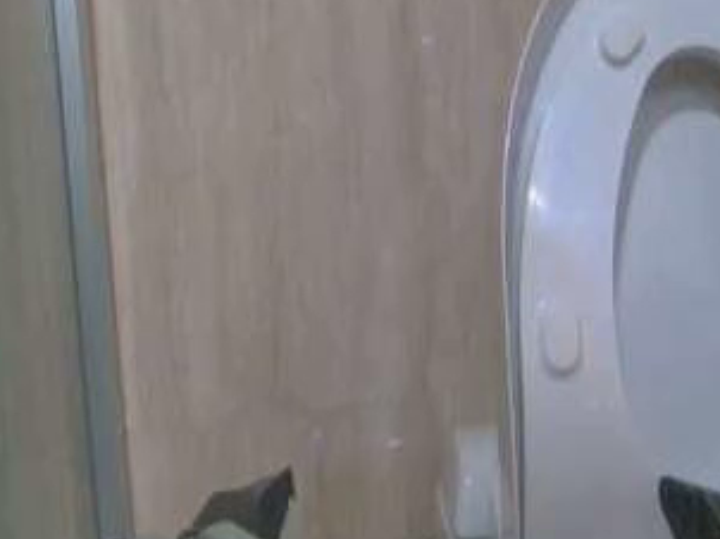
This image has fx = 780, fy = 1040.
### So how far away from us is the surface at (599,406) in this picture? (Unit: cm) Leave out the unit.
60.8

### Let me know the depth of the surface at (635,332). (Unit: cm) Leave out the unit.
67.5

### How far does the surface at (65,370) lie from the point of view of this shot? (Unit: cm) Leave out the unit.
90.3

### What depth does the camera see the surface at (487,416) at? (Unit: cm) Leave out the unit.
97.5

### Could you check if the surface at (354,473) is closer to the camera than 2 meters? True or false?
True.

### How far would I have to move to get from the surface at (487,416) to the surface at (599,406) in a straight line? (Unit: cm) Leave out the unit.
37.3

